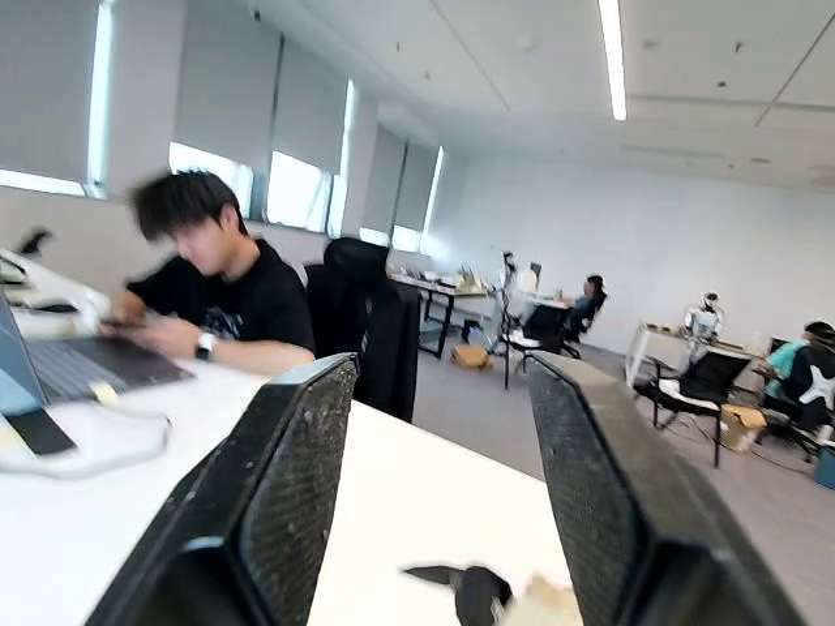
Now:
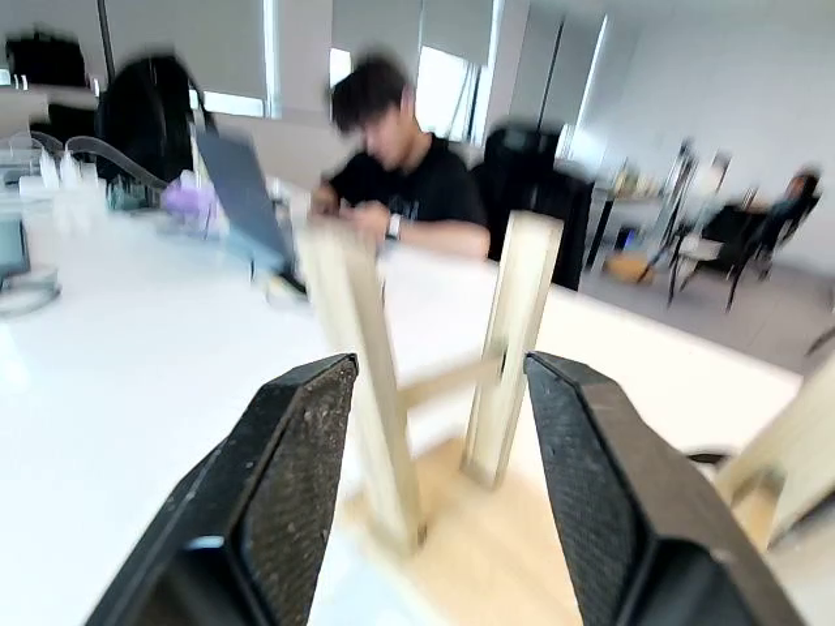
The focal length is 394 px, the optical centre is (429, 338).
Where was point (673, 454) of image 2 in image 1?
on the gripper
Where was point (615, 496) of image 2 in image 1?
on the gripper
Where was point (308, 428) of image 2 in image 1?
on the gripper
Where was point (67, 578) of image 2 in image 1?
out of view
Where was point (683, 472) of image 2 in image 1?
on the gripper
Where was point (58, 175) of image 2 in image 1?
out of view
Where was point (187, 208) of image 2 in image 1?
out of view
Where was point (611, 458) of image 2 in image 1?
on the gripper
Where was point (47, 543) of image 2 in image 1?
out of view
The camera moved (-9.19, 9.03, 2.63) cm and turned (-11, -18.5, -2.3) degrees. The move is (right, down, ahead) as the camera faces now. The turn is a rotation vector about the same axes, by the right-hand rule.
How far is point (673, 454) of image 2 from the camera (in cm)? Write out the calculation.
In image 1: it moves with the camera, so can't triangulate
Depth by eye: about 6.0 cm
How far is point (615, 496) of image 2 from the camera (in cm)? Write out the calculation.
In image 1: it moves with the camera, so can't triangulate
Depth by eye: about 5.7 cm
